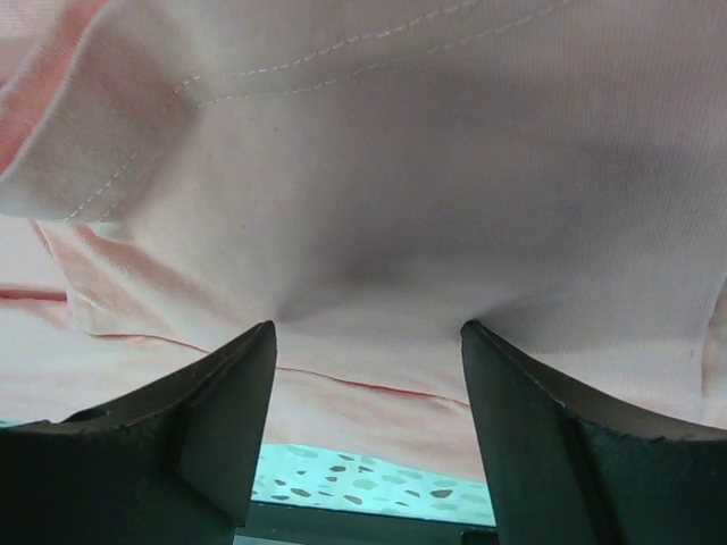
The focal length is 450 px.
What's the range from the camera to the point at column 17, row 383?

226 mm.

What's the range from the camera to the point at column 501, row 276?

128 mm.

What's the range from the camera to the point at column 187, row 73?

97 mm.

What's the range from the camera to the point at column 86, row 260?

148 mm.

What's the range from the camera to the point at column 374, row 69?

91 mm.

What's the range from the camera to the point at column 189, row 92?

100 mm.

